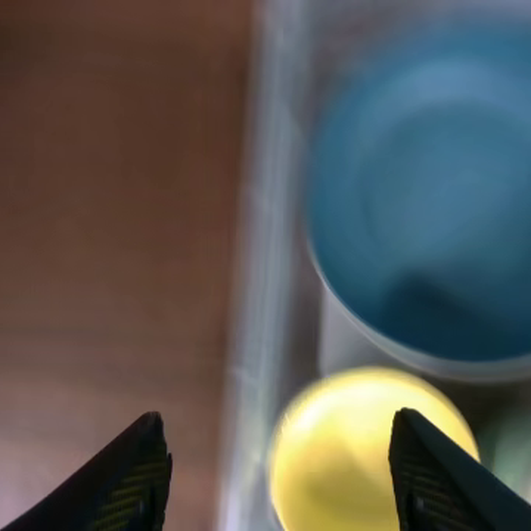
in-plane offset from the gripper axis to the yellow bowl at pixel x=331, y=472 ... Right: 30 mm and down: 174 mm
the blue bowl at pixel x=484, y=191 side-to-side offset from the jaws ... Right: 138 mm
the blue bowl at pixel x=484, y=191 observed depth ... 327 mm
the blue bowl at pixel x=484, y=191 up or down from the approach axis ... Down
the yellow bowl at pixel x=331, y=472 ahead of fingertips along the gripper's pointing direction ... 141 mm
